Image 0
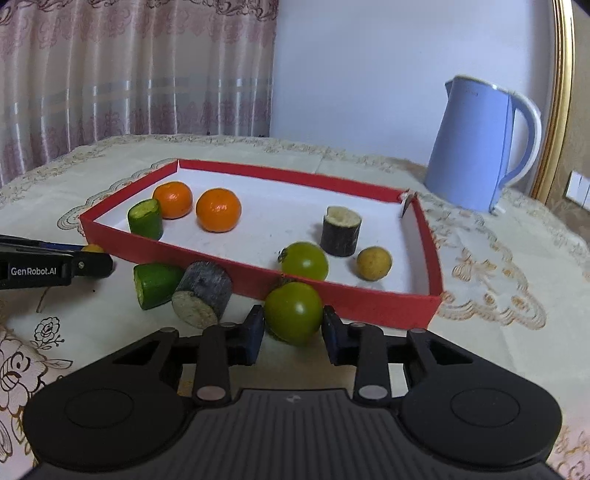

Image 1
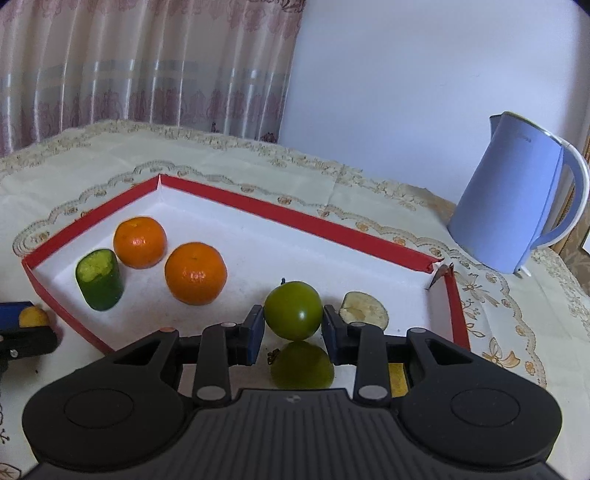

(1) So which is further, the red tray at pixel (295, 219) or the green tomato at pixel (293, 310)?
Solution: The red tray, I'd say.
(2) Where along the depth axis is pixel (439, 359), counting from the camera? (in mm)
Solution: 75 mm or so.
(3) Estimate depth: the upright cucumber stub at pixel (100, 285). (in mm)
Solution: That's 147 mm.
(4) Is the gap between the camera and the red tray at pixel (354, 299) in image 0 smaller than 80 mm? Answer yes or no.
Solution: no
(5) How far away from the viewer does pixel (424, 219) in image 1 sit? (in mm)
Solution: I'd estimate 423 mm.
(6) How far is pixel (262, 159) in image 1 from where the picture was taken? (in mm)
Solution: It's roughly 476 mm from the lens.
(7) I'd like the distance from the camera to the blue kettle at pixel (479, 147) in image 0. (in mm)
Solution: Somewhere near 365 mm.
